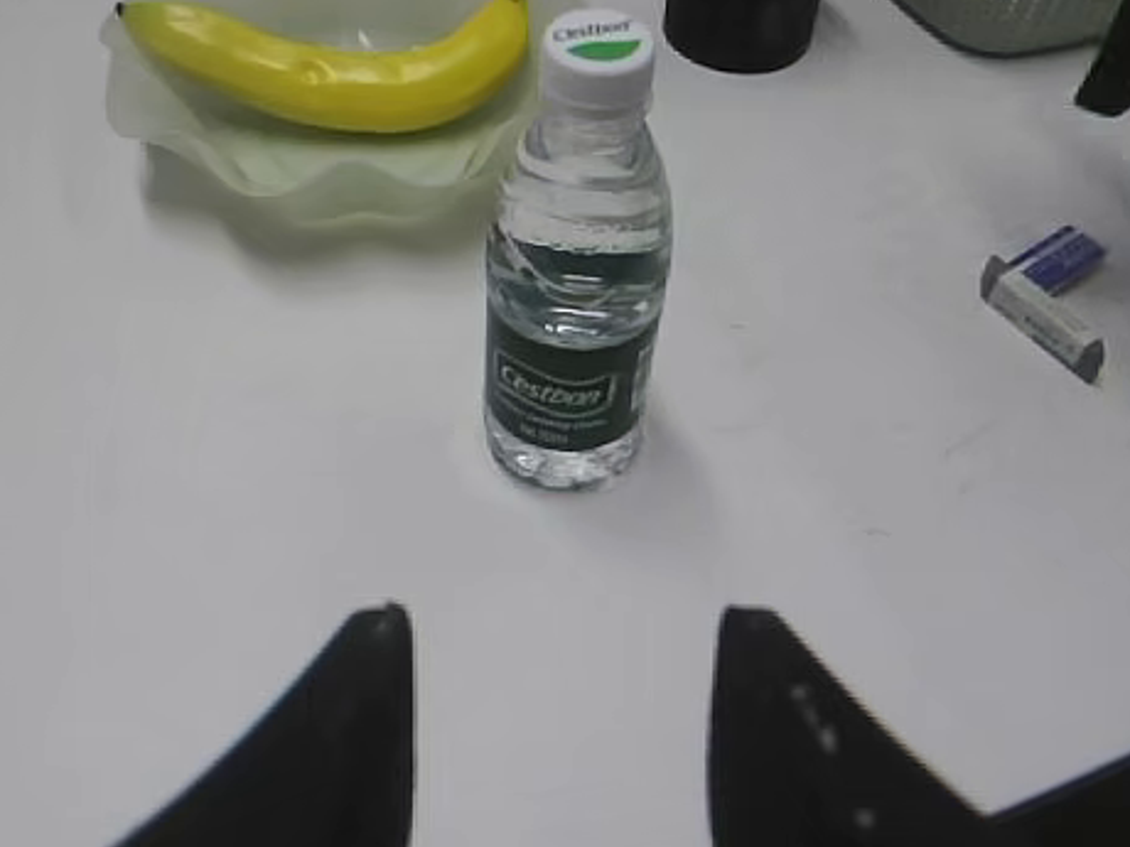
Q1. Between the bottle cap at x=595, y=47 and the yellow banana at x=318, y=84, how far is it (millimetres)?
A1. 243mm

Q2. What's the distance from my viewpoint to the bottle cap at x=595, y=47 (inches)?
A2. 12.6in

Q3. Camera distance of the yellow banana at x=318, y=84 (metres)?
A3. 0.533m

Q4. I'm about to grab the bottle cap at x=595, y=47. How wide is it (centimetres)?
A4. 2.9cm

